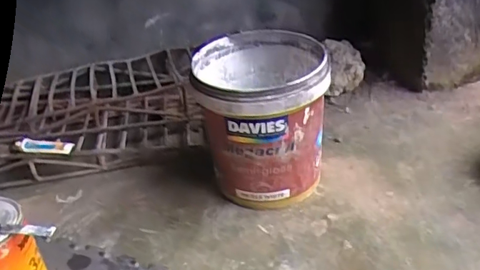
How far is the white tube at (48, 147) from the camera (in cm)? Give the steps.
Endpoints: (14, 144), (72, 149)
Actual size ≈ 15.5 cm
Size in pixels = √((72 − 14)² + (149 − 144)²) = 58 px
Focal length ≈ 500 px
Depth = focal length × actual size / size in pixels = 500 × 15.5 / 58 = 133.6 cm
